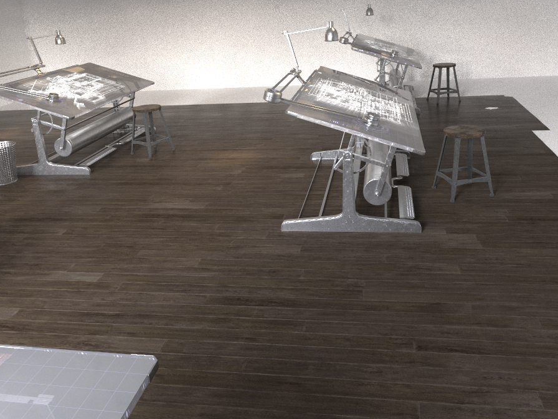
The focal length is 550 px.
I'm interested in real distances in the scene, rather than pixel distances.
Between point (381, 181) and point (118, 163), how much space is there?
10.7ft

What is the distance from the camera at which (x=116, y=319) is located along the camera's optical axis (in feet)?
10.0

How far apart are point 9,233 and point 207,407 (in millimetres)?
2695

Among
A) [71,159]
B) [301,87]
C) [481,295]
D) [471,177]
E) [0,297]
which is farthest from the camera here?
[71,159]

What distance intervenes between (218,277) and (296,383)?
3.59 feet

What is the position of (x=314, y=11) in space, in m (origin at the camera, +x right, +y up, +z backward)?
(0.62, 3.43, -9.37)

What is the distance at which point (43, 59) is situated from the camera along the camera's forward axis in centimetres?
1060

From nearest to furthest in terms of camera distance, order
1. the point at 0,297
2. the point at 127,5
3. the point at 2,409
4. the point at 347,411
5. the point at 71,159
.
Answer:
the point at 2,409 → the point at 347,411 → the point at 0,297 → the point at 71,159 → the point at 127,5

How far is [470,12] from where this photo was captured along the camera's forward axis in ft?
29.3

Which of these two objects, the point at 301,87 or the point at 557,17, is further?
the point at 557,17

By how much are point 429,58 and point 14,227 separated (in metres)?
7.33

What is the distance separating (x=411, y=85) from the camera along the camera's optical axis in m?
9.15

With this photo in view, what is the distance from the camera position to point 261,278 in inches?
132

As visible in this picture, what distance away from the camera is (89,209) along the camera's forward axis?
4.66 meters

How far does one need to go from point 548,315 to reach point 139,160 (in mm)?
4392

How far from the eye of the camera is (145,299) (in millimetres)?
3225

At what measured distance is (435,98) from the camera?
26.2 ft

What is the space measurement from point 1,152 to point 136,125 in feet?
6.90

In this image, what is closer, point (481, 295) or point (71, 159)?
point (481, 295)

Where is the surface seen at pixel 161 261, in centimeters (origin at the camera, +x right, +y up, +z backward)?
(-77, -34, -366)

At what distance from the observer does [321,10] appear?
934 cm

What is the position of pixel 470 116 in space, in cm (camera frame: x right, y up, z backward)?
(240, 116, -682)
